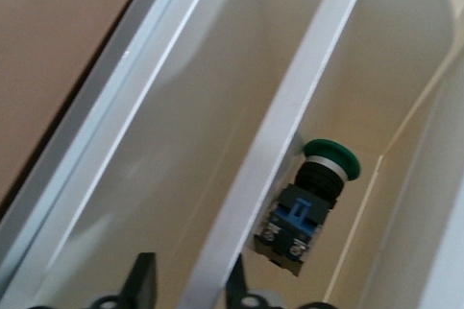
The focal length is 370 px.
Input: Break down the path from the hand to the green-capped button into its three gripper-frame parts. (Unit: mm)
Output: right 80 / up 47 / forward 75
